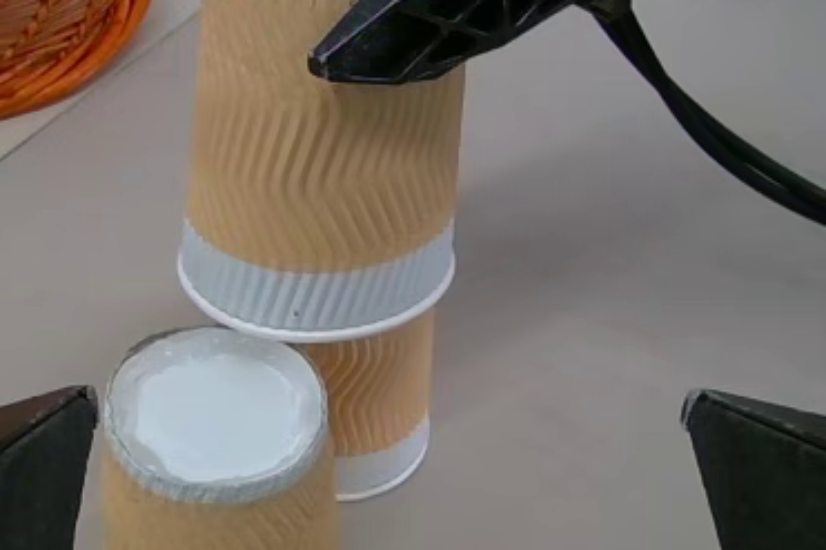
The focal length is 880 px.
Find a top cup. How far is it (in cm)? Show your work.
Pixel: (319, 232)
Endpoints: (196, 115), (460, 129)
Span in the image = √((460 − 196)² + (129 − 115)²) = 264 px
True span ≈ 5.9 cm
Depth = focal length × true span / span in the image = 880 × 5.9 / 264 = 19.7 cm
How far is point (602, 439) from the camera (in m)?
0.299
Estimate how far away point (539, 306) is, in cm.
34.6
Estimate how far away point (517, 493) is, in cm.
28.2
